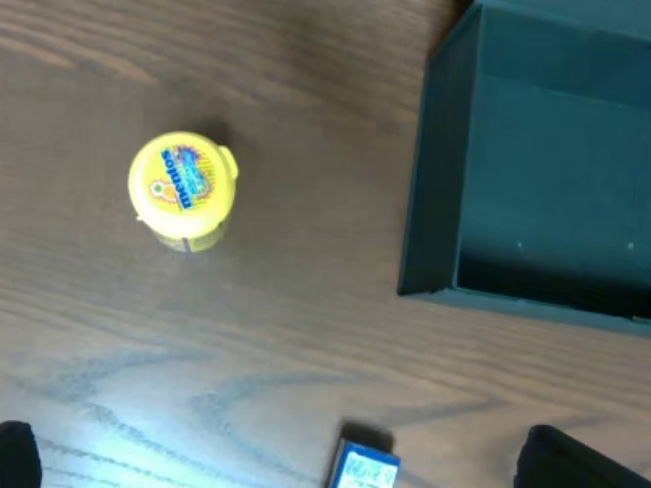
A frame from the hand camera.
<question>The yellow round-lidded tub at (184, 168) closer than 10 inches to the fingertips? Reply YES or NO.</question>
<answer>YES.</answer>
